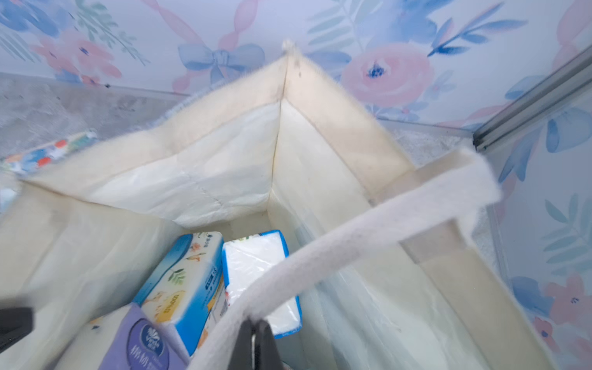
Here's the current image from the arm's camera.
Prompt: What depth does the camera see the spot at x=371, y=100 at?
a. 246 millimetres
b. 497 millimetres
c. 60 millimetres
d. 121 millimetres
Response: b. 497 millimetres

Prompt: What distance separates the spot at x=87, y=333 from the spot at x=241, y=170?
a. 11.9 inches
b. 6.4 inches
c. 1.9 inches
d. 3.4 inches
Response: b. 6.4 inches

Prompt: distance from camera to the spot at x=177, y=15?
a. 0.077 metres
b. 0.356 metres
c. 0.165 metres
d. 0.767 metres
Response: b. 0.356 metres

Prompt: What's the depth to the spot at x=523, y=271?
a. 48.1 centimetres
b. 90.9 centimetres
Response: a. 48.1 centimetres

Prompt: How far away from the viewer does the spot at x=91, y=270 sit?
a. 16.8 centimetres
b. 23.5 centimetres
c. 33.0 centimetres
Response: a. 16.8 centimetres

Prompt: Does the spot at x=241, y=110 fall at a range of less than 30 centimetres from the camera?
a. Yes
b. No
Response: a. Yes

